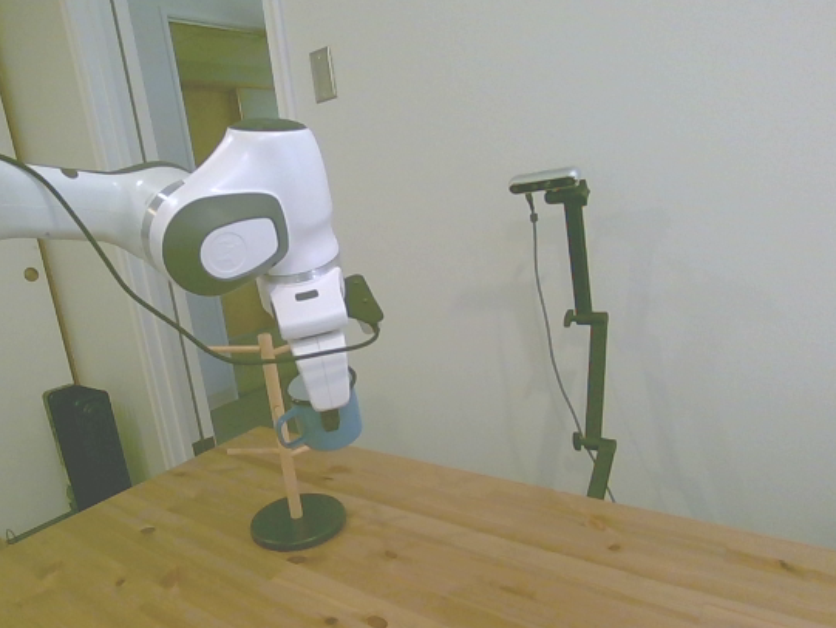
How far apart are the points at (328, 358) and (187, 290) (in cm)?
13.8
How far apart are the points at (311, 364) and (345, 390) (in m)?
0.04
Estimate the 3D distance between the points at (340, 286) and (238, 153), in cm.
15.1
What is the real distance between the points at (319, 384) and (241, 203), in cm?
17.6
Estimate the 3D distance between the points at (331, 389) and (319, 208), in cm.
16.6
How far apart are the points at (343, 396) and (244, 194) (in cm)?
20.4
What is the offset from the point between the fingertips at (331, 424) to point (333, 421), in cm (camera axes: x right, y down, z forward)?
0.2, -0.5, -1.3
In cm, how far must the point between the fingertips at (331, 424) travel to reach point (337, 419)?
1.7
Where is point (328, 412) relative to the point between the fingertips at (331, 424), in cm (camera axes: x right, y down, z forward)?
-0.3, -1.7, -2.5
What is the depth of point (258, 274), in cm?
53.0
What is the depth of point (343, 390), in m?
0.57
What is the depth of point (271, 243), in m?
0.52
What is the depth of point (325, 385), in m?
0.57
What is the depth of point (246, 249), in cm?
50.6
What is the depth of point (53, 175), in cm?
51.6
